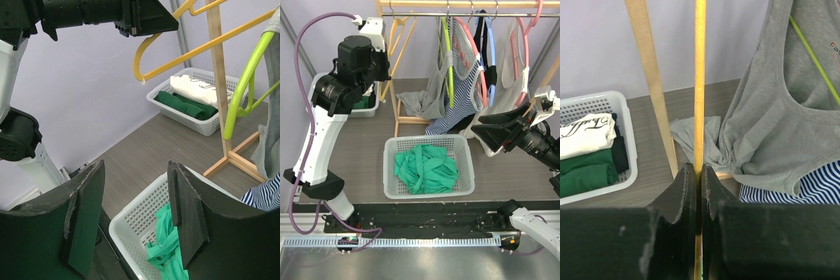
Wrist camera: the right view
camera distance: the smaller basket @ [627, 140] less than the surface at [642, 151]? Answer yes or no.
yes

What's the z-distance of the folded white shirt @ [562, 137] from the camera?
Approximately 0.53 meters.

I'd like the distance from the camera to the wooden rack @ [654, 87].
Somewhere near 0.21 meters.

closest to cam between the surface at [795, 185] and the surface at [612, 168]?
The surface at [795, 185].

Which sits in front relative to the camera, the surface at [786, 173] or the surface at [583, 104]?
The surface at [786, 173], I think.

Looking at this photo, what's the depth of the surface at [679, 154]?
Maybe 0.64 meters.

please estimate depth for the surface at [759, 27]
It's about 0.59 meters away.

